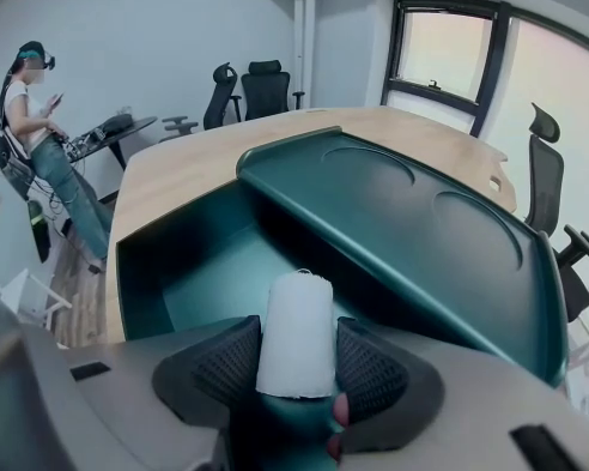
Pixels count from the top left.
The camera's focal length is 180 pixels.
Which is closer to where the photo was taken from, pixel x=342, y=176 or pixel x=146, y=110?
pixel x=342, y=176

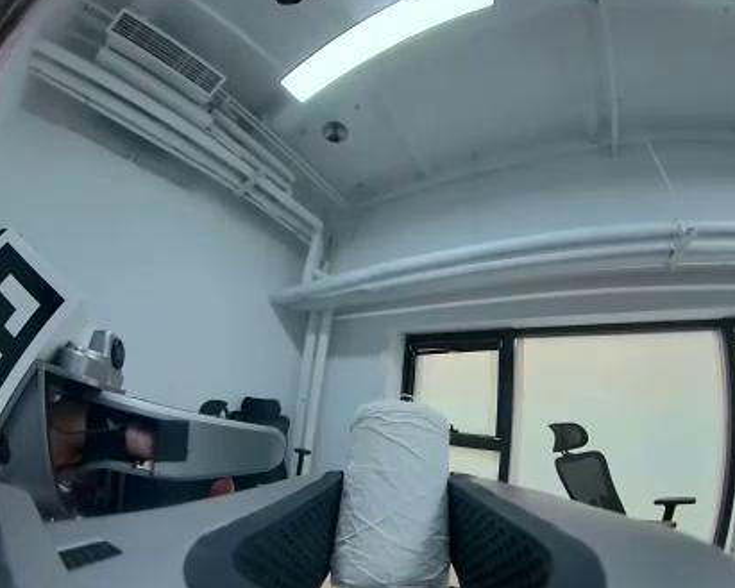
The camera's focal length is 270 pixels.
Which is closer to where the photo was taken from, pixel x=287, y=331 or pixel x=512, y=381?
pixel x=512, y=381

